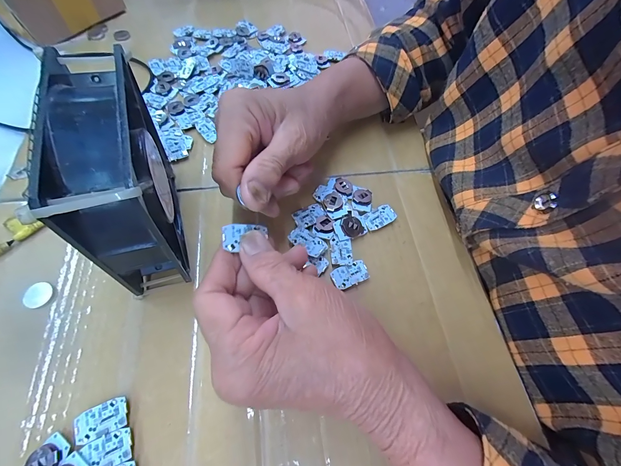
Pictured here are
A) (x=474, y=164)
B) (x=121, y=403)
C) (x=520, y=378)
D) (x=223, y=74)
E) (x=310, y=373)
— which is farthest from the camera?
(x=223, y=74)

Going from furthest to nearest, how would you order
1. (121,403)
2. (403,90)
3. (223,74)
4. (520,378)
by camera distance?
(223,74)
(403,90)
(520,378)
(121,403)

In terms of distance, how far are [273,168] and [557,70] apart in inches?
7.48

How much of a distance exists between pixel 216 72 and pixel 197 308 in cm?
30.0

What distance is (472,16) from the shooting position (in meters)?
0.260

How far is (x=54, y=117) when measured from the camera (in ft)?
0.448

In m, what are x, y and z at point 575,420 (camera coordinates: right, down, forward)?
(0.161, 0.113, 0.172)

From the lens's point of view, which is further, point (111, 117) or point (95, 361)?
point (95, 361)

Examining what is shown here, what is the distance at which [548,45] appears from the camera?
0.603 ft

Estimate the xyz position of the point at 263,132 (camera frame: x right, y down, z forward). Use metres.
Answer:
(-0.033, -0.069, 0.195)

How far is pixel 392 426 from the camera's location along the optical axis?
0.418 feet

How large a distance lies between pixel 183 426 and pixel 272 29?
1.473ft

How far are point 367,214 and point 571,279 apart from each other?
142 millimetres

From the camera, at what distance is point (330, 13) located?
1.552ft

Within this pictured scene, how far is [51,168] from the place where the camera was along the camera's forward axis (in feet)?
0.428

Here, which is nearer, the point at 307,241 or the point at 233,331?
the point at 233,331

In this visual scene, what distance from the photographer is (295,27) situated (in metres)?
0.474

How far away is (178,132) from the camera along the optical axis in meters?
0.290

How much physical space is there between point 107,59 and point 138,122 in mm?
247

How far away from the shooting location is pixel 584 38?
16.2 cm

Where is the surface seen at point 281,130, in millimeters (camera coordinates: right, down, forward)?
(-20, -69, 193)

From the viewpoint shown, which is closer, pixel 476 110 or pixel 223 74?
pixel 476 110

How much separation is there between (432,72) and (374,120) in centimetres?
7.3
